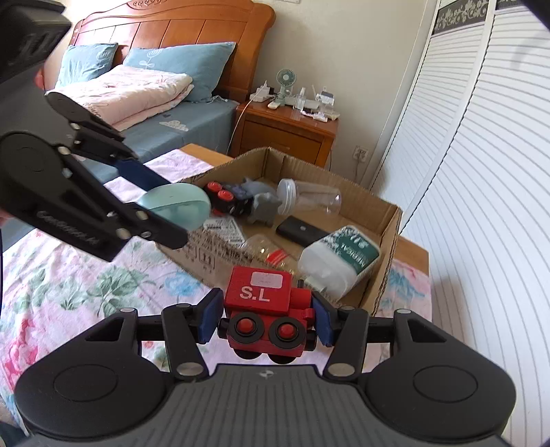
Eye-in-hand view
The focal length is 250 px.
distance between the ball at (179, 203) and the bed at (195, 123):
84 cm
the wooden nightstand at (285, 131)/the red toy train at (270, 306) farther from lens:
the wooden nightstand
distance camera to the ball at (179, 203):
18 cm
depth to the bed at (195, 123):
89 cm
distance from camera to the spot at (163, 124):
83 cm
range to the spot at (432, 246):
54 cm
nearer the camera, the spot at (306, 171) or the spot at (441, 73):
the spot at (306, 171)
